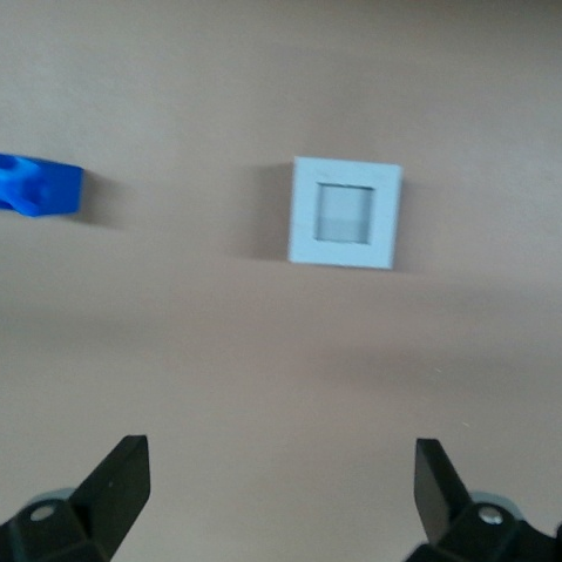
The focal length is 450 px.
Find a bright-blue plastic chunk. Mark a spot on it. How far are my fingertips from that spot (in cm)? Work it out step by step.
Where the fingertips would meet: at (290, 437), depth ≈ 15.5 cm
Bright-blue plastic chunk: at (29, 187), depth ≈ 36.9 cm
Forward = object depth - fingertip depth = 36.9 - 15.5 = 21.4 cm
Right of the fingertips ≈ -22.8 cm
Down from the fingertips ≈ -13.2 cm
Total distance = √(forward² + right² + down²) = √(21.4² + (-22.8)² + (-13.2)²) = 33.9 cm
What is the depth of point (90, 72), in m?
0.421
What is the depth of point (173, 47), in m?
0.423
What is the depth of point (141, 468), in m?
0.132
